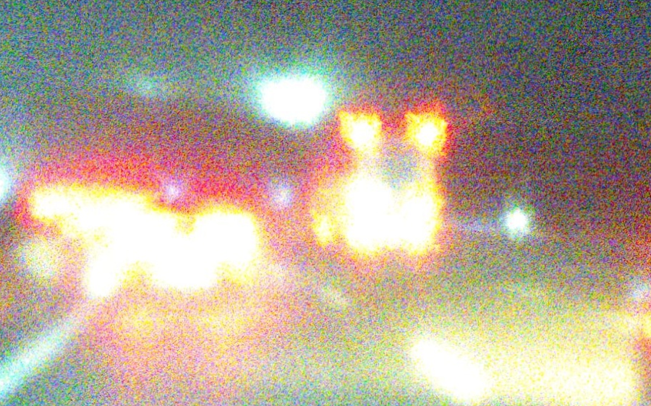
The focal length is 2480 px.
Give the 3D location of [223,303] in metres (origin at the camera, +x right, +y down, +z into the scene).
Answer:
(-1.46, 1.43, 35.51)

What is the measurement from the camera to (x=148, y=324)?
35438 mm

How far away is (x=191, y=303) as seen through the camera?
3555 cm

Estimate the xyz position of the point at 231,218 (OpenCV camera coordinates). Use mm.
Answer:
(-1354, 225, 35616)

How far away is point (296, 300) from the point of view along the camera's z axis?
35.7 metres

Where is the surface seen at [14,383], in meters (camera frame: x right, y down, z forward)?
(-2.57, 1.48, 20.40)

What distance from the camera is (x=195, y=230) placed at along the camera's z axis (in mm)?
35543

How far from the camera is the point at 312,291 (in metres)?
35.7

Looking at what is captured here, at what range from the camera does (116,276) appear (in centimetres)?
3549

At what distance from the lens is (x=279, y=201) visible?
3554cm

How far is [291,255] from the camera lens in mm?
35673

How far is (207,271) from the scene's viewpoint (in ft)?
116
